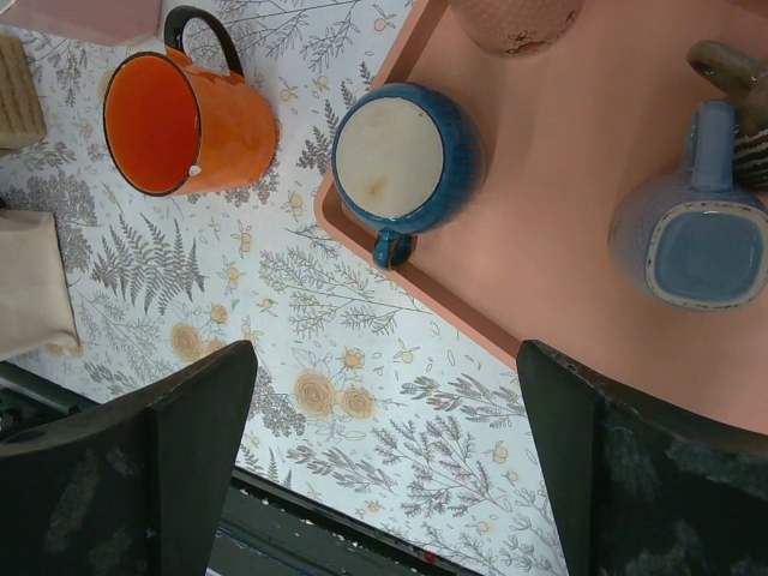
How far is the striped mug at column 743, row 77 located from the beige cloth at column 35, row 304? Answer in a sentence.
The segment joining the striped mug at column 743, row 77 and the beige cloth at column 35, row 304 has a length of 61.6 cm.
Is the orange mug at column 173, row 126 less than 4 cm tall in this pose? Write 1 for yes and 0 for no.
0
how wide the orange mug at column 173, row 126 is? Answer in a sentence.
A gripper closing on the orange mug at column 173, row 126 needs an opening of about 10.6 cm.
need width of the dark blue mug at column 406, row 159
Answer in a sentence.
To fit around the dark blue mug at column 406, row 159, the fingers should spread 7.9 cm.
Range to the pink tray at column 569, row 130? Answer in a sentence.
From where the picture was taken, the pink tray at column 569, row 130 is about 27.1 cm away.
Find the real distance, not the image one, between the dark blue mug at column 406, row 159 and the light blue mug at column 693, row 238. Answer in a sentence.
Taking depth into account, the dark blue mug at column 406, row 159 and the light blue mug at column 693, row 238 are 13.5 cm apart.
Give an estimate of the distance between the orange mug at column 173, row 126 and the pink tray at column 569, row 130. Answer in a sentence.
From the orange mug at column 173, row 126 to the pink tray at column 569, row 130 it is 28.4 cm.
